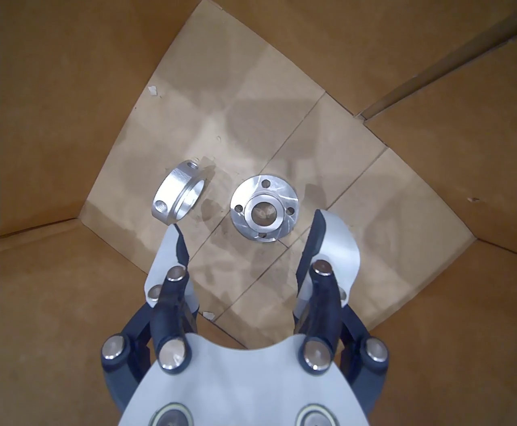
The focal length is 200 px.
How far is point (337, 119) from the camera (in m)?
0.15
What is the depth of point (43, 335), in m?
0.11
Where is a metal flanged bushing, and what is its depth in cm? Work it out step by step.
Position in the image: (264, 206)
Endpoints: (230, 208), (298, 208)
Apparent size = 298 - 230 = 68 px
Actual size ≈ 5.8 cm
Depth = focal length * actual size / apparent size = 200 * 5.8 / 68 = 17.1 cm
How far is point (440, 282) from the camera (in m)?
0.16
